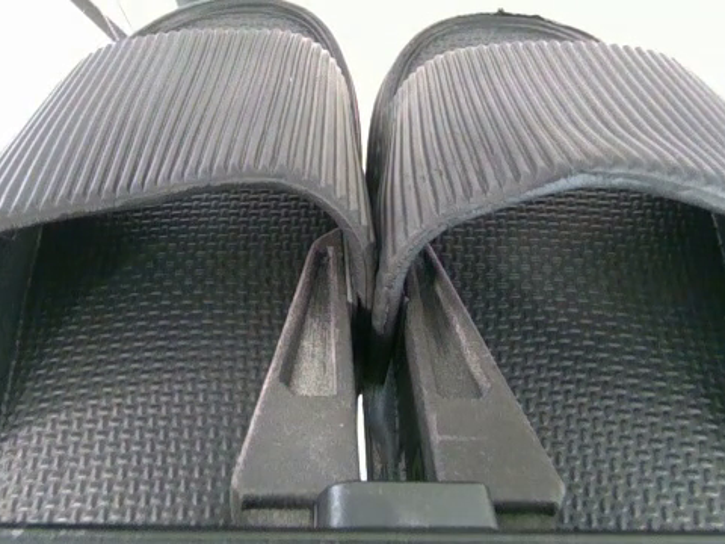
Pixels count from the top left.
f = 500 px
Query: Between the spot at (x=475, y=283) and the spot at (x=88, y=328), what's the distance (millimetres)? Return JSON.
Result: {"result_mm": 94}
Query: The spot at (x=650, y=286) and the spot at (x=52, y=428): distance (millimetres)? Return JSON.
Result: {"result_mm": 145}
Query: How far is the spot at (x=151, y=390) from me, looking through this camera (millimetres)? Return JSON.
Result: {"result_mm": 110}
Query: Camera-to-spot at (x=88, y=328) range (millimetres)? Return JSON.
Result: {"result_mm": 114}
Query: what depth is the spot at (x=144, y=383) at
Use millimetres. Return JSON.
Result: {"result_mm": 110}
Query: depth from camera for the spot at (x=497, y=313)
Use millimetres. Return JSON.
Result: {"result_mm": 121}
